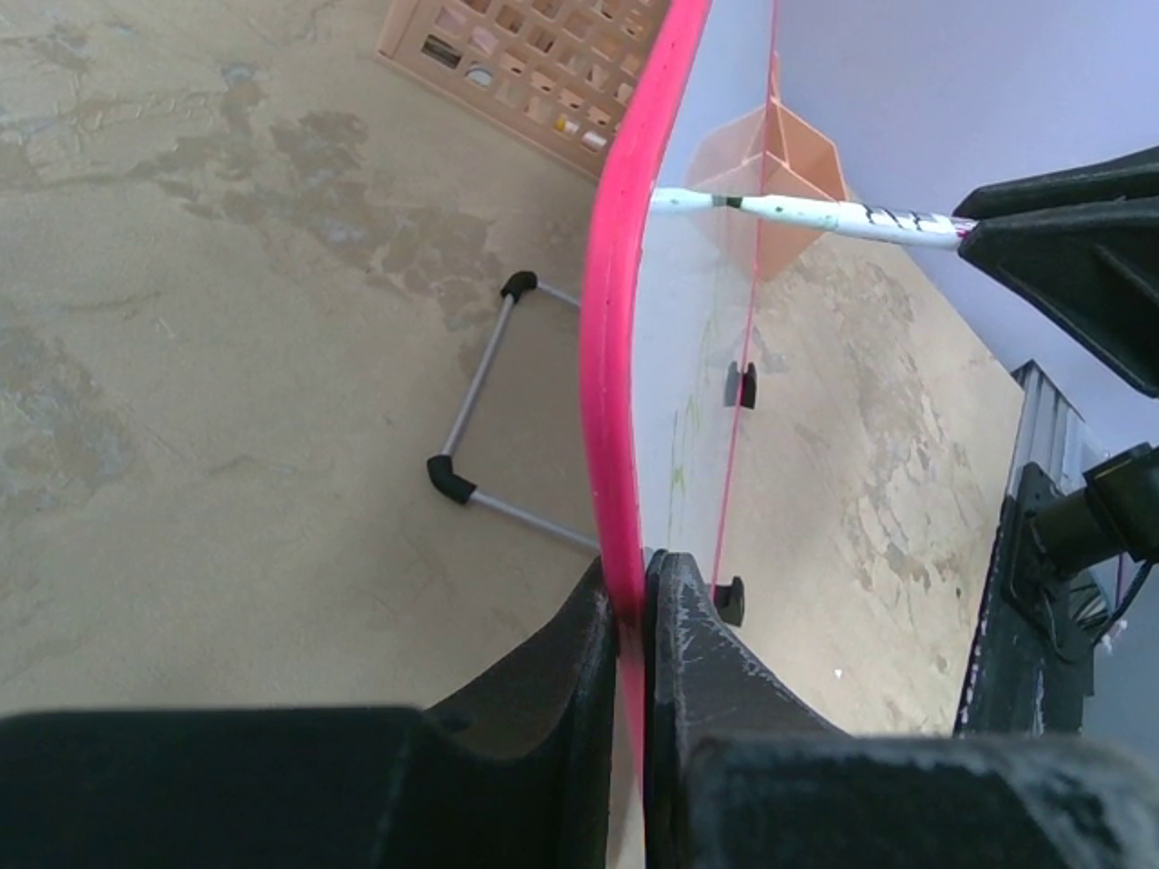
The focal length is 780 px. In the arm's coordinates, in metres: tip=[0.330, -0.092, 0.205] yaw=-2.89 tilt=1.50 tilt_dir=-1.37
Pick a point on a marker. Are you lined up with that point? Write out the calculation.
Marker: pixel (846, 218)
Going straight down, the gripper lands at: (350, 785)
Error right in the picture ≈ 0.052 m
Error up in the picture ≈ 0.126 m
Picture right, in the arm's axes = (cos(yaw), sin(yaw)) = (cos(-2.89), sin(-2.89)) = (-0.969, -0.249)
Picture up, in the arm's axes = (-sin(yaw), cos(yaw)) = (0.249, -0.969)
Move = error right × picture right + error up × picture up = 0.052 × (-0.969, -0.249) + 0.126 × (0.249, -0.969) = (-0.019, -0.135) m
Goal = tip + move = (0.330, -0.092) + (-0.019, -0.135) = (0.311, -0.227) m
Length of the move = √((-0.019)² + (-0.135)²) = 0.136 m
Lined up (within 0.02 m)? 0.136 ≥ 0.02, so no
